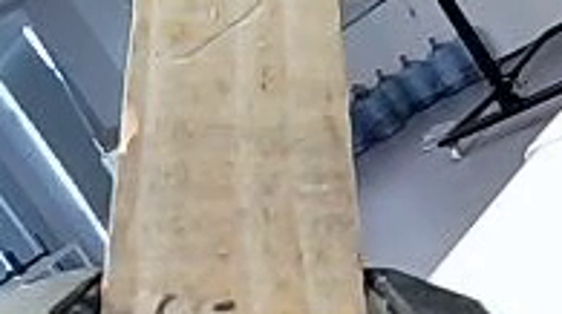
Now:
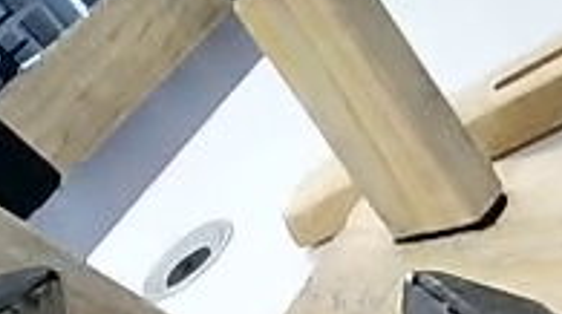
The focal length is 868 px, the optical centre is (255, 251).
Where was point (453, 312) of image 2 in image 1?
on the gripper
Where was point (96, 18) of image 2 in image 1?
out of view
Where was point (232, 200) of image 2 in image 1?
out of view
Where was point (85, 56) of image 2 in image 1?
out of view
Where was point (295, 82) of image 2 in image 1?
out of view
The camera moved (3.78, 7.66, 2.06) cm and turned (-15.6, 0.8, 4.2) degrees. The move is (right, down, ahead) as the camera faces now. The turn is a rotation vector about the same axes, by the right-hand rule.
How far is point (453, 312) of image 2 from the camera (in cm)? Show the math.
In image 1: it moves with the camera, so can't triangulate
Depth by eye ≈ 8.5 cm
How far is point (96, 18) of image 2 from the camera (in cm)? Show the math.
In image 1: out of view, so can't triangulate
Depth by eye ≈ 21.0 cm
